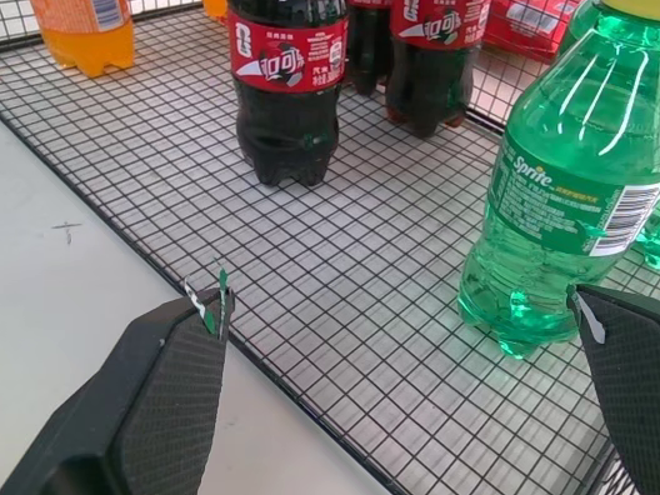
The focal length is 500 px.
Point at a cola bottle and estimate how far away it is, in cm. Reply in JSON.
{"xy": [441, 10], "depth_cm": 28.9}
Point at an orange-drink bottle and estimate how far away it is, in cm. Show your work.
Position in the image: (83, 16)
Edge pixels: (40, 30), (127, 7)
Span in pixels = sqrt((127 - 40)^2 + (30 - 7)^2) = 90 px
Physical span: about 6.0 cm
Distance from the camera = focal length * physical span / span in pixels = 500 * 6.0 / 90 = 33.3 cm
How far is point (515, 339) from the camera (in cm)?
23.1
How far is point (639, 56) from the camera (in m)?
0.149
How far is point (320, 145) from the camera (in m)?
0.288
